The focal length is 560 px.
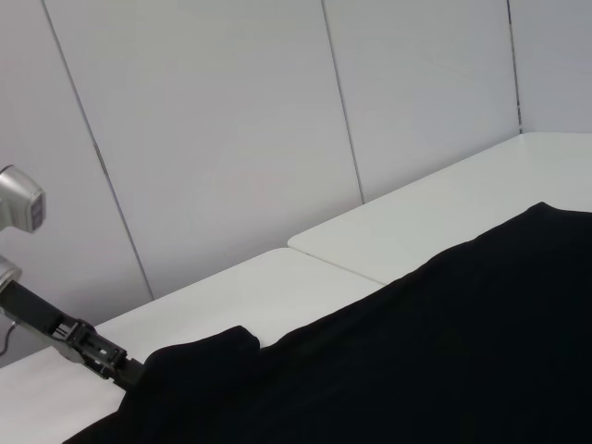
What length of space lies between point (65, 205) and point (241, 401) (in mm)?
421

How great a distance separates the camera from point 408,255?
721mm

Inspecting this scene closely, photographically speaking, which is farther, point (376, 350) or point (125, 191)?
point (125, 191)

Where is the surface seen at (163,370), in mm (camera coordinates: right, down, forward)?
(-142, 151, 579)

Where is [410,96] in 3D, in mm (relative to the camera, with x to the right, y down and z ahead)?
(190, -222, 981)

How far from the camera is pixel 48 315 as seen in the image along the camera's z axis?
560mm

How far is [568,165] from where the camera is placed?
0.89 meters

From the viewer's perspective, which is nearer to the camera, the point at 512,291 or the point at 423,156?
the point at 512,291

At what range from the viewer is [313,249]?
823 millimetres

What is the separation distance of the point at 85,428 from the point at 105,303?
1.036 feet

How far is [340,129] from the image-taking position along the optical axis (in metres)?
0.94

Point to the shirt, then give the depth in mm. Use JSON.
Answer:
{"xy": [416, 351], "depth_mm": 522}

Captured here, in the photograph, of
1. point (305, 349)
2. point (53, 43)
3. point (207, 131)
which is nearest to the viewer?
point (305, 349)

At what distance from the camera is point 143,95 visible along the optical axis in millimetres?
788

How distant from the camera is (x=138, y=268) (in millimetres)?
833

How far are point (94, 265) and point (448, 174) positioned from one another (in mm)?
604

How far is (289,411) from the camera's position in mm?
483

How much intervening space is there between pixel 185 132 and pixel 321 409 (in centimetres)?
48.9
